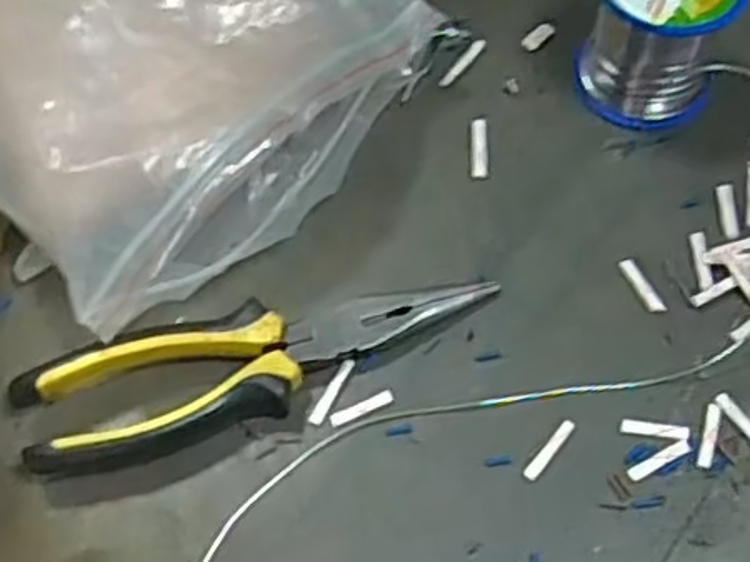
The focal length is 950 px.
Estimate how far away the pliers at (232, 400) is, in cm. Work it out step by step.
Edge pixels: (35, 444), (485, 301)
Physical span across the view ≈ 18.8 cm
Span in pixels = sqrt((485 - 35)^2 + (444 - 301)^2) = 472 px
Depth = focal length * physical span / span in pixels = 950 * 18.8 / 472 = 37.8 cm
